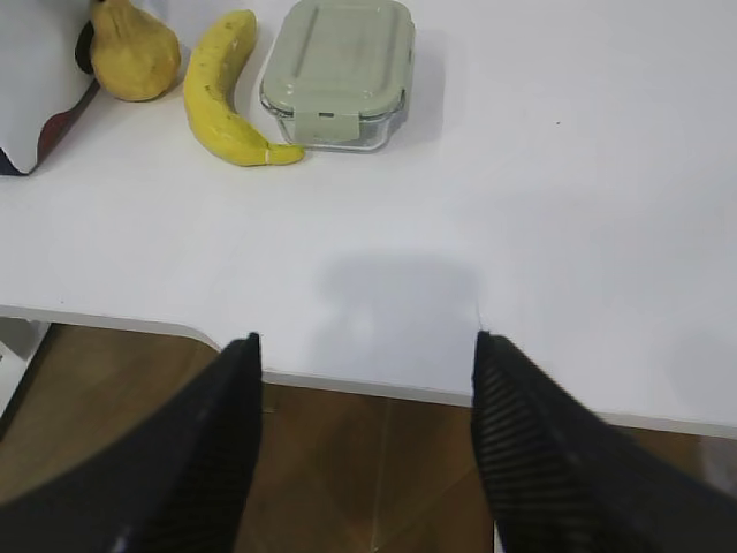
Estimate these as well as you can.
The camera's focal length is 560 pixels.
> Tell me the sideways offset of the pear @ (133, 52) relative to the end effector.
0.174 m left
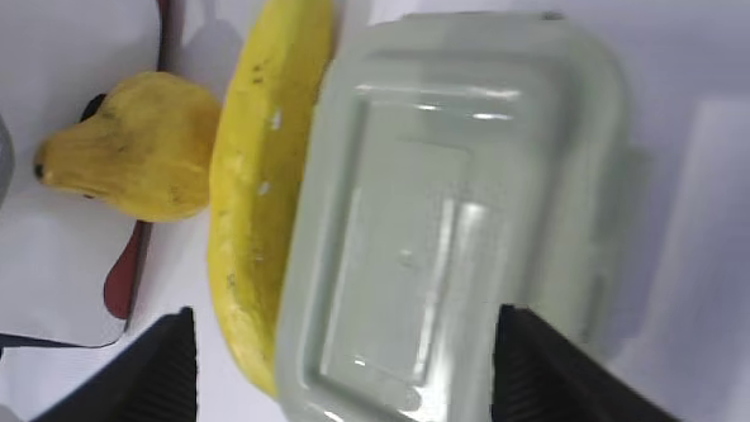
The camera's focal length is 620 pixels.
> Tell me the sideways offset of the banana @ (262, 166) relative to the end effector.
0.031 m left
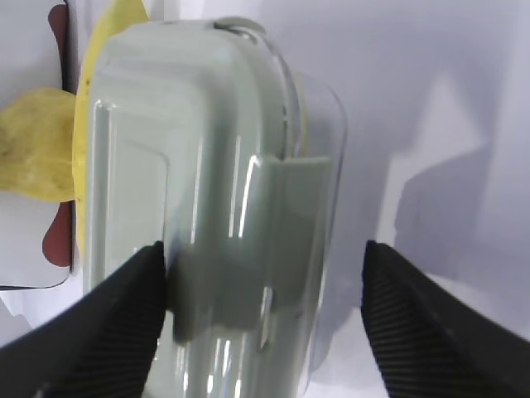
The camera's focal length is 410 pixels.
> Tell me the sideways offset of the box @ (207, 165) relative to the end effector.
0.013 m left
